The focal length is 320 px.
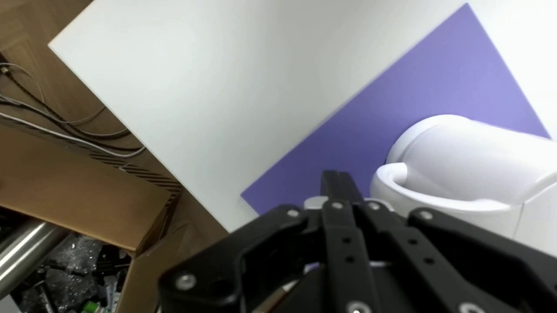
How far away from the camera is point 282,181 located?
0.384m

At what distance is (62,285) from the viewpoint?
787 mm

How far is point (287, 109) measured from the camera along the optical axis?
14.30 inches

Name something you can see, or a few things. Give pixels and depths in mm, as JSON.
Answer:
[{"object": "cardboard box", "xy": [78, 178], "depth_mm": 777}]

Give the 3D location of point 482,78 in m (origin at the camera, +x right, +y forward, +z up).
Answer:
(0.231, 0.366, 0.091)

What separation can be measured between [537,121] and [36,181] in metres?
0.918

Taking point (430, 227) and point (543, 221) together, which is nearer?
point (430, 227)

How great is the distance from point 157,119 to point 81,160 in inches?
25.04

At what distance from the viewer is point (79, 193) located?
0.735 metres

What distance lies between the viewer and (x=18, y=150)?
0.787 meters

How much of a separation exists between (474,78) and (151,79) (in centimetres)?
36.2

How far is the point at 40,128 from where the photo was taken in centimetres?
108.3

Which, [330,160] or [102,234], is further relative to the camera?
[102,234]

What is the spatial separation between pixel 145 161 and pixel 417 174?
1.020m

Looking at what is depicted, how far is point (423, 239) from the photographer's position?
9.9cm

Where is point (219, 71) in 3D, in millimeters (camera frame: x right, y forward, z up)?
(-66, 349, 95)

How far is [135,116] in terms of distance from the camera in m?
0.356

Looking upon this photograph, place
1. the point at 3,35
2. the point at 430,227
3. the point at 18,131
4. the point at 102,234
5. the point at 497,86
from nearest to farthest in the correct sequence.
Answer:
the point at 430,227
the point at 497,86
the point at 102,234
the point at 18,131
the point at 3,35
